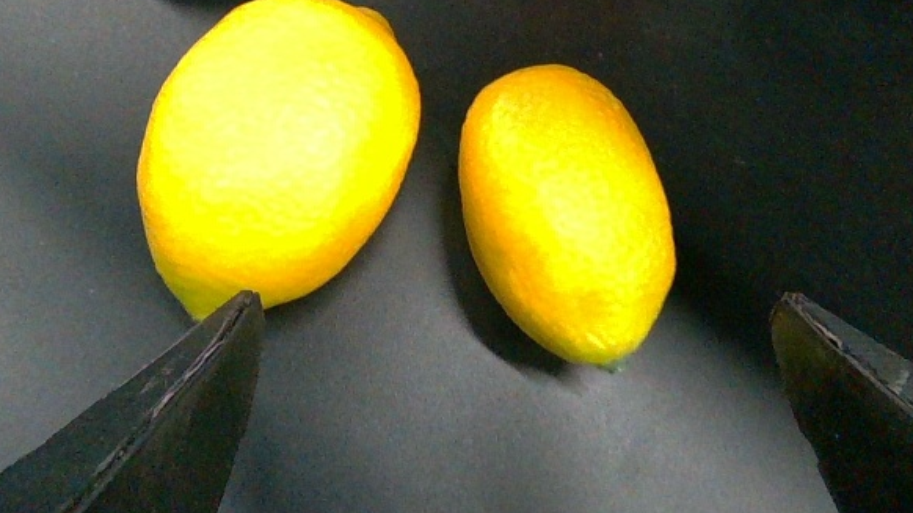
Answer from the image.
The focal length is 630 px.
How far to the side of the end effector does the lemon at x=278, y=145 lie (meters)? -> Probably 0.05 m to the left.
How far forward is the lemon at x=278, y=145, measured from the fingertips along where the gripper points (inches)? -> Estimated 2 in.
